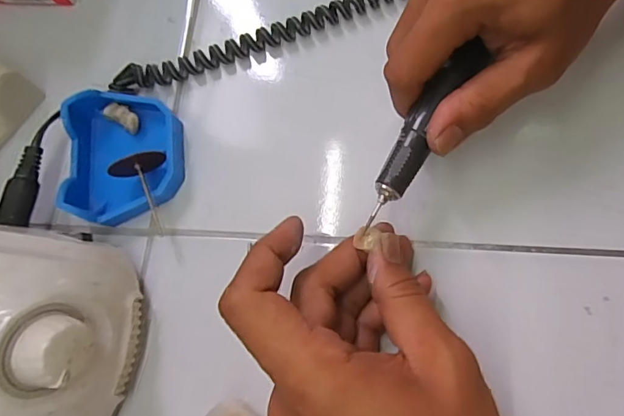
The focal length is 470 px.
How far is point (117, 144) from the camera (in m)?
0.27
